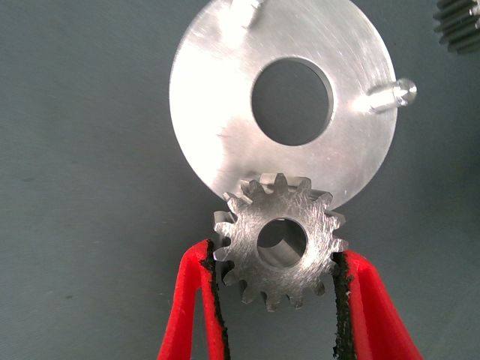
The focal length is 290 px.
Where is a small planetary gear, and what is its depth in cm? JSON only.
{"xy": [287, 268], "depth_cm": 8.2}
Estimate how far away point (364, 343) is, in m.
0.06
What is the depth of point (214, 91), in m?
0.15
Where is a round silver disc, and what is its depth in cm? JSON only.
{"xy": [222, 56], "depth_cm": 15.4}
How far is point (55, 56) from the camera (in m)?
0.14
